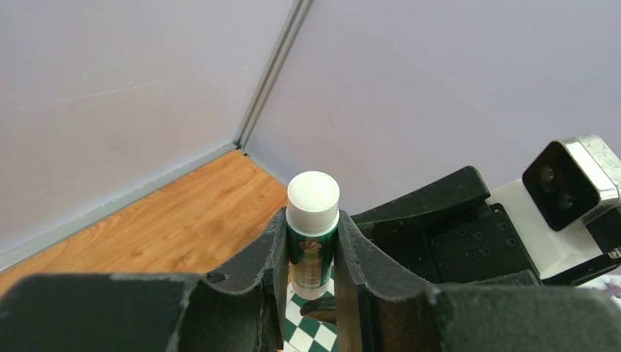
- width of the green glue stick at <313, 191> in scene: 1.6 centimeters
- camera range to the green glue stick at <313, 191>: 10.6 centimeters
